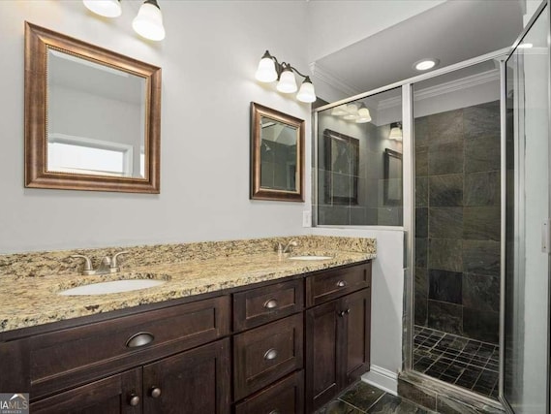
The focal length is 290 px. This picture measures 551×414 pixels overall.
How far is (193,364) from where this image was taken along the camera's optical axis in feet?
3.44

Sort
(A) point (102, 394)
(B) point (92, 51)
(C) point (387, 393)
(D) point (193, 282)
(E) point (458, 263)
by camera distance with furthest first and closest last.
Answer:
(E) point (458, 263), (C) point (387, 393), (B) point (92, 51), (D) point (193, 282), (A) point (102, 394)

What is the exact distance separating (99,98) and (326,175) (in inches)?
67.5

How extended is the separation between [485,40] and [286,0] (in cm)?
152

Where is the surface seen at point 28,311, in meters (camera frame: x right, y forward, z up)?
(-0.64, 0.76, -0.27)

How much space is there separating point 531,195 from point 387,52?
147 cm

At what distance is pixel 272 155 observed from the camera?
215 cm

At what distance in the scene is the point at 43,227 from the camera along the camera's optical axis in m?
1.22

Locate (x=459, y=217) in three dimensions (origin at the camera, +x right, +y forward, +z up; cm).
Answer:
(173, 272, -10)

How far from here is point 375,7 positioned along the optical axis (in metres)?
2.03

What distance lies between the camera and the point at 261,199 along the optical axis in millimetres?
2065

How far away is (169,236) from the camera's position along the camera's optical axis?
159 cm

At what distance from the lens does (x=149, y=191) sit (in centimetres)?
149

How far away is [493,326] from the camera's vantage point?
2527 millimetres

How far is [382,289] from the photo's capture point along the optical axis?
1.98m

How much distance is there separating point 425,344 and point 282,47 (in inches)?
109

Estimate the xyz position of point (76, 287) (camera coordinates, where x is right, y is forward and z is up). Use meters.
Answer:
(-0.80, 1.18, -0.32)

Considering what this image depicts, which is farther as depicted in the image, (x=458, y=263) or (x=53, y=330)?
(x=458, y=263)

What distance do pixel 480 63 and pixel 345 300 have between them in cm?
166

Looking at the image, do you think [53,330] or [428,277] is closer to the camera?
[53,330]

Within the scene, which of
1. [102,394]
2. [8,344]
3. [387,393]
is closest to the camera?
[8,344]

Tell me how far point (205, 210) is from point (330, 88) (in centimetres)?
174

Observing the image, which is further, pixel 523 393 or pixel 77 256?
pixel 523 393
